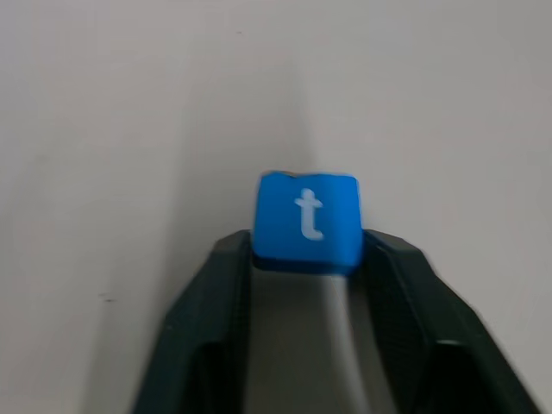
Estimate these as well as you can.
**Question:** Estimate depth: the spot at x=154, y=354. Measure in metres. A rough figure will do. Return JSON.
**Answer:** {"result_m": 0.06}

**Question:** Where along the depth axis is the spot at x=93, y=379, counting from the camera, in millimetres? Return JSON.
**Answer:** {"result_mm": 85}

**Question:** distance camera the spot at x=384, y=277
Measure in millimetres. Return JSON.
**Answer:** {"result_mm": 78}

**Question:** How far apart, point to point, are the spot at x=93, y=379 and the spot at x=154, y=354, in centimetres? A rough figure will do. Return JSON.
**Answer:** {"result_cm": 4}

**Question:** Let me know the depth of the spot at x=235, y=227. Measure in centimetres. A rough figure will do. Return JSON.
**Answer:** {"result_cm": 11}

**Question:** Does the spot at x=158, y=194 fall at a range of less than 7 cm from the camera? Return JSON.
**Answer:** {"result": false}

